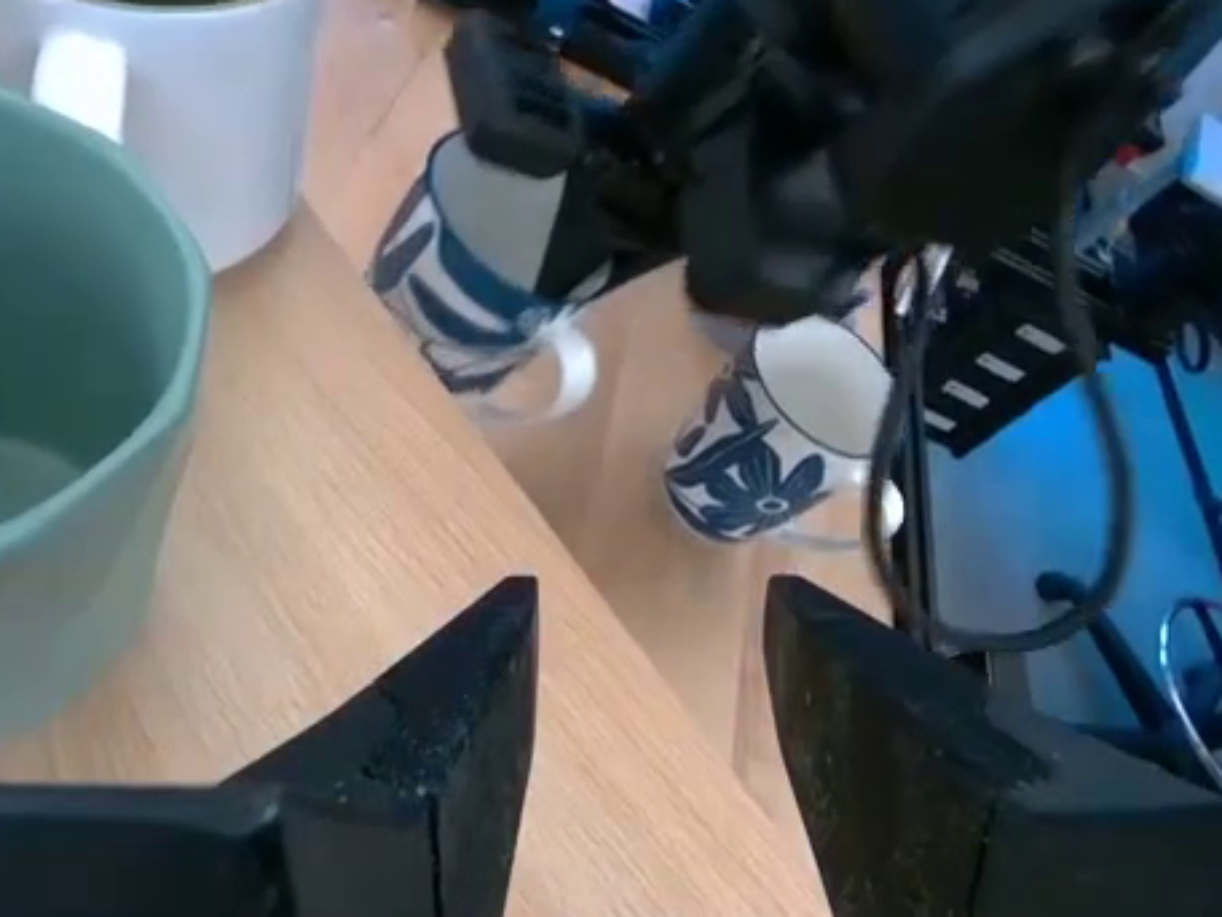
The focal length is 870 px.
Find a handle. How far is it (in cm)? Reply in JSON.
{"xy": [81, 73], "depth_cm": 16.7}
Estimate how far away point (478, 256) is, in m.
0.31
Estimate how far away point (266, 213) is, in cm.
24.2
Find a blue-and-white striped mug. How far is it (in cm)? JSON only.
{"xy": [770, 446], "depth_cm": 39.1}
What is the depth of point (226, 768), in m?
0.20
